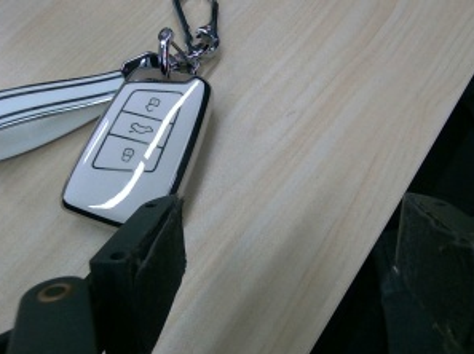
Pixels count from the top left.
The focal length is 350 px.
(1) To get rid of the fob with a single half-width crop, which side should I cut away, right or left?
Solution: left
(2) If this photo were cropped to just its left half, would most of the fob survive the crop?
Solution: yes
